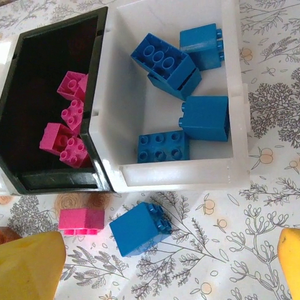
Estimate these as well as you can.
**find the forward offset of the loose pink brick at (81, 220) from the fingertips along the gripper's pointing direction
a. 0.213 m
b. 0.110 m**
b

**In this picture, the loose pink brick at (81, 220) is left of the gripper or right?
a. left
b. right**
a

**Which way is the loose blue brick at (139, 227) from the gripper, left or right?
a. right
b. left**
b

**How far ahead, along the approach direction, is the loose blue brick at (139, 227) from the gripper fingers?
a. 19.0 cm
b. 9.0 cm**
b

